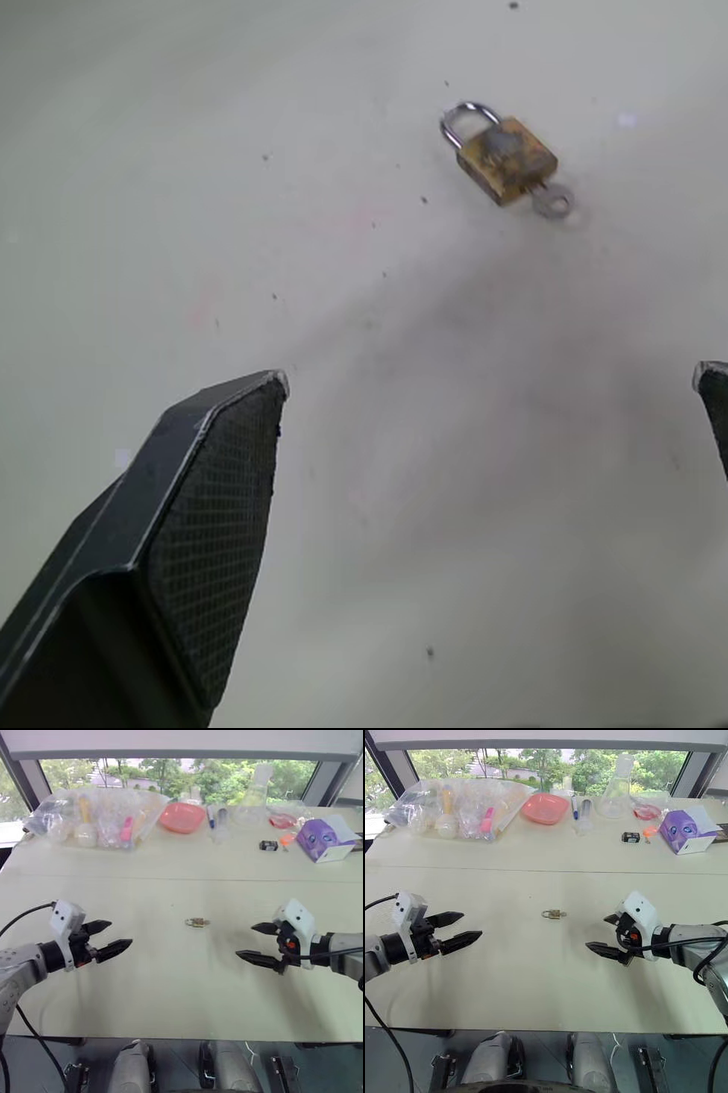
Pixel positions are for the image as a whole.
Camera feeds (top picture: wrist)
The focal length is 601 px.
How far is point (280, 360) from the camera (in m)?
0.167
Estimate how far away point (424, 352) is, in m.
0.163
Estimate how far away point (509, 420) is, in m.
0.149
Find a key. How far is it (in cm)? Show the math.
Pixel: (552, 198)
Edges: (535, 189), (571, 213)
Size in the image = sqrt((571 - 535)**2 + (213 - 189)**2) = 43 px
Real size ~ 1.4 cm
Distance = focal length * real size / size in the image = 601 * 1.4 / 43 = 19.6 cm
